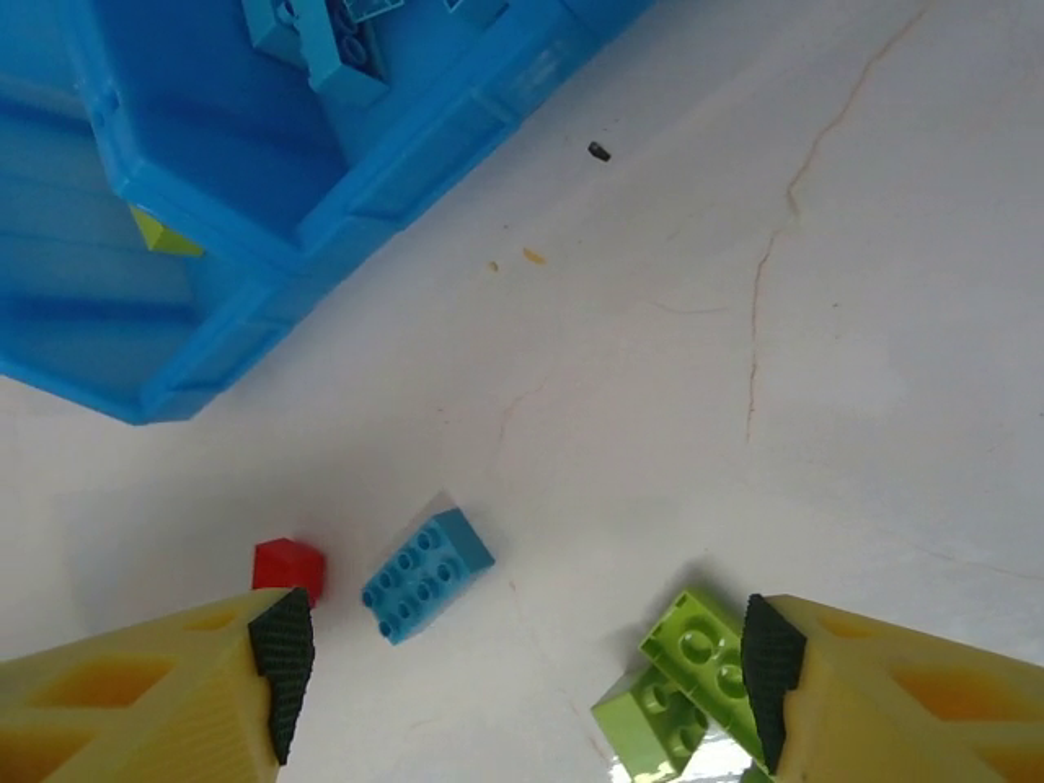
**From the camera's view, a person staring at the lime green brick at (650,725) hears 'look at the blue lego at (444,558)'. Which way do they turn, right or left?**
Left.

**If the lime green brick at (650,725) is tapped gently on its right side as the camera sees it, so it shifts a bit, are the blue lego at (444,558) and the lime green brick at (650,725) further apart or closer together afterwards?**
Closer together.

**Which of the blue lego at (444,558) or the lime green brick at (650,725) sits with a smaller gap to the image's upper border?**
The blue lego.

